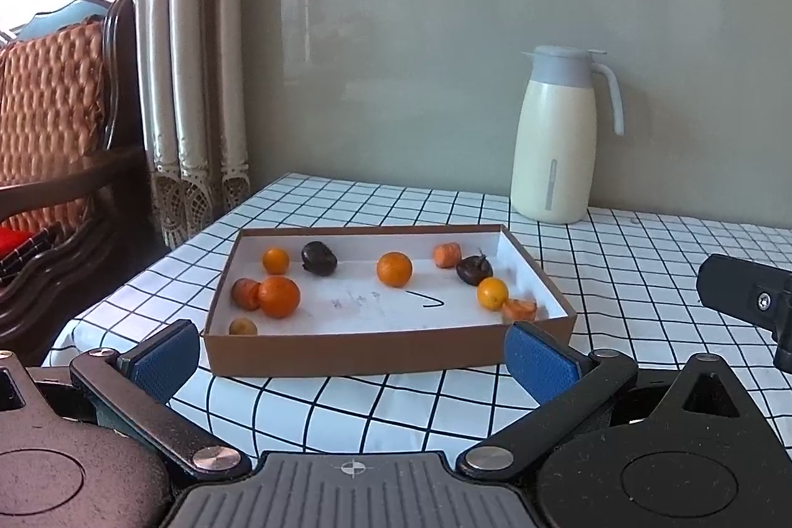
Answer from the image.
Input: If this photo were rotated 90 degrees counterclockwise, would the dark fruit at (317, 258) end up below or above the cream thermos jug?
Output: below
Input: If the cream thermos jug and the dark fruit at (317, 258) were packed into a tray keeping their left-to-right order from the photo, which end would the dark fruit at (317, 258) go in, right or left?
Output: left
